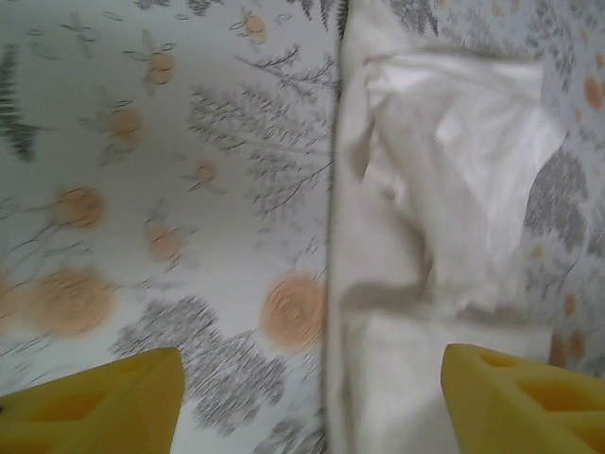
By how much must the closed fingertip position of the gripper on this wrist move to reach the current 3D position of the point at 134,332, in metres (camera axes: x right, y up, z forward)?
(-0.077, -0.012, 0.067)

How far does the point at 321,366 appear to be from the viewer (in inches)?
8.09

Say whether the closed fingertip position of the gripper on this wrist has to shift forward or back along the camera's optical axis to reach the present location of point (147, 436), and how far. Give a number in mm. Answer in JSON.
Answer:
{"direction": "back", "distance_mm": 18}

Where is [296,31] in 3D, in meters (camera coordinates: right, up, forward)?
(-0.006, 0.119, 0.223)

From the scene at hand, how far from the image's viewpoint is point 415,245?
9.72 inches

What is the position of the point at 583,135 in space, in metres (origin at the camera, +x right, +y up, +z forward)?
(0.301, 0.099, 0.394)

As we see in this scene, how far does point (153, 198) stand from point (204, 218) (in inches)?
1.00

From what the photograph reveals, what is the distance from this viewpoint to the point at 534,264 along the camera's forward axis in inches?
12.61

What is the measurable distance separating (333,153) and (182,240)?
0.104 m

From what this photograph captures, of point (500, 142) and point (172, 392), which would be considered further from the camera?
point (500, 142)

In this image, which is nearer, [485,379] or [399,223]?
[485,379]

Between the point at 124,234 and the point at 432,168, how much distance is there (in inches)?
7.36

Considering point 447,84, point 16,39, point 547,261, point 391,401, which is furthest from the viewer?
point 547,261

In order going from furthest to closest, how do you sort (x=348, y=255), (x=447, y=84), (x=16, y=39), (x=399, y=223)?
(x=447, y=84)
(x=399, y=223)
(x=348, y=255)
(x=16, y=39)

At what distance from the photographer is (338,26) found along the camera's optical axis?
9.46 inches

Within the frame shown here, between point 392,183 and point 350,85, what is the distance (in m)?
0.069

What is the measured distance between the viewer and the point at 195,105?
0.187m

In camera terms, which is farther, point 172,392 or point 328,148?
point 328,148

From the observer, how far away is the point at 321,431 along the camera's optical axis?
0.201 meters

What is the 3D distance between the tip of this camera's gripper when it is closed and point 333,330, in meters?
0.120

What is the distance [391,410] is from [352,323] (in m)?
0.050

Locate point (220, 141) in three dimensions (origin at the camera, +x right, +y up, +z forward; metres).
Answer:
(-0.044, 0.045, 0.191)

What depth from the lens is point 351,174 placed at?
230 mm

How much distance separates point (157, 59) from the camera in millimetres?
180

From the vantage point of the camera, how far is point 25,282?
0.144 meters

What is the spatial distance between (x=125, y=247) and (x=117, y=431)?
0.369ft

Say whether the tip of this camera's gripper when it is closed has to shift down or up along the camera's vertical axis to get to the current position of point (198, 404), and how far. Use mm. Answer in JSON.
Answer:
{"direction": "down", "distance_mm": 48}
